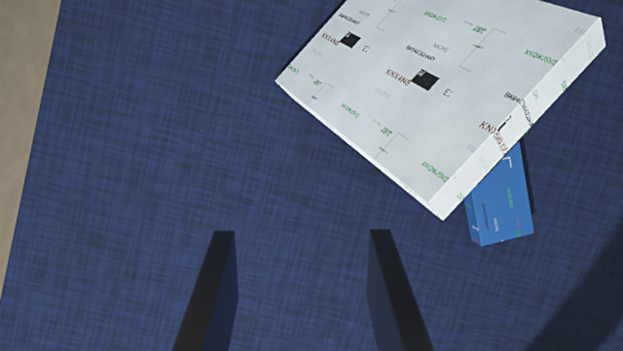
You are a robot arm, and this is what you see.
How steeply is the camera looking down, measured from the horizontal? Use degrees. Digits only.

81

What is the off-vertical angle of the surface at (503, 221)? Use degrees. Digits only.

90

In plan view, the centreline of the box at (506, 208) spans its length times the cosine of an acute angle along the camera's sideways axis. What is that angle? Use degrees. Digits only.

77

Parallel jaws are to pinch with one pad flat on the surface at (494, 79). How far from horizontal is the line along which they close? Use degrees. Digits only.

36

